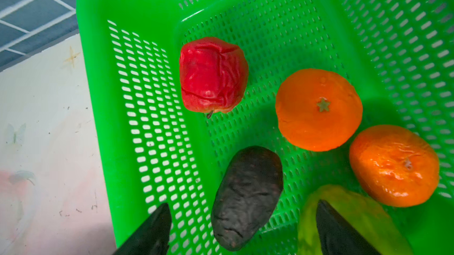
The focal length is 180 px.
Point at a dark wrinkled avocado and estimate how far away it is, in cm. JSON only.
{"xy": [246, 195], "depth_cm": 13.3}
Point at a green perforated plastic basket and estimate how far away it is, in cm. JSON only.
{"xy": [97, 74], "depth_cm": 14.3}
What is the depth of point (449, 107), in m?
0.13
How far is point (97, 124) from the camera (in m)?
0.14
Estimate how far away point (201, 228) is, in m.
0.17
